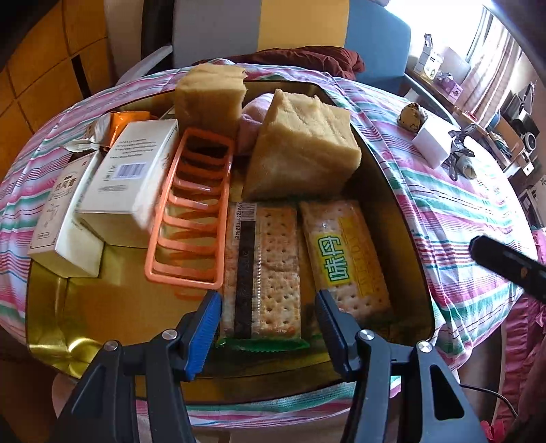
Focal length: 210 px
camera-nearest of the spot at (197, 123) and the white block near (433, 143): spot at (197, 123)
the orange plastic rack near (195, 211) depth value (m): 0.144
the spot at (176, 80) distance from lens (m): 0.285
the gold tin near (113, 300) distance to camera (m): 0.122
the spot at (205, 222) depth value (m): 0.145
